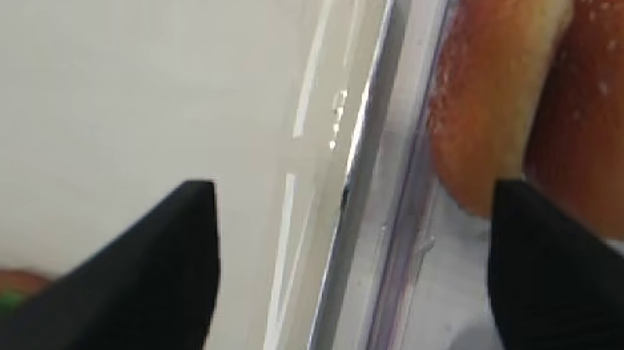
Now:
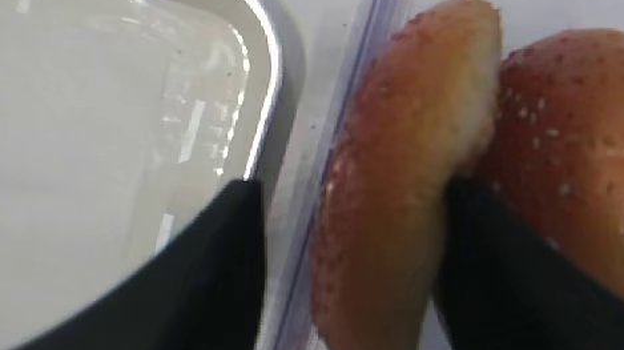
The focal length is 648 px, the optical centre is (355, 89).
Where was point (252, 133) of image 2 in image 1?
[372, 46]
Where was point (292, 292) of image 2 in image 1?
[408, 174]
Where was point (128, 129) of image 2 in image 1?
[276, 49]
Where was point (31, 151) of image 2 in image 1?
[208, 68]
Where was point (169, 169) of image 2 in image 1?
[309, 79]
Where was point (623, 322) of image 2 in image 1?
on the gripper
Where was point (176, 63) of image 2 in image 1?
out of view
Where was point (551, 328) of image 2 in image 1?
on the gripper
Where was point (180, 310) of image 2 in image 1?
on the gripper
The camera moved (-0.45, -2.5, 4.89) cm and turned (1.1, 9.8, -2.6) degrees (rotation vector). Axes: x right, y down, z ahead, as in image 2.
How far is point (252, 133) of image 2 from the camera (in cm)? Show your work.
Match in image 1: (372, 46)
Lens distortion: small
Without the rotation = (372, 46) rotated by (-1.1, -9.8, 2.6) degrees = (262, 56)
Shift in y = 56 - 133 = -77 px
Pixels from centre = 56 - 89 = -33 px
Depth = (focal length * move down - pixels from centre * move ahead) / shift = (648 * (-2.5) - (-33) * 4.89) / (-77) = (-1620 - (-161.37)) / (-77) = -1458.63 / (-77) = 18.9 cm
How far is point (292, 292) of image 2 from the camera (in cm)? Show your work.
Match in image 1: (408, 174)
Lens distortion: small
Without the rotation = (408, 174) rotated by (-1.1, -9.8, 2.6) degrees = (293, 187)
Shift in y = 187 - 292 = -105 px
Pixels from centre = 187 - 89 = 98 px
Depth = (focal length * move down - pixels from centre * move ahead) / shift = (648 * (-2.5) - 98 * 4.89) / (-105) = (-1620 - 479.22) / (-105) = -2099.22 / (-105) = 20.0 cm
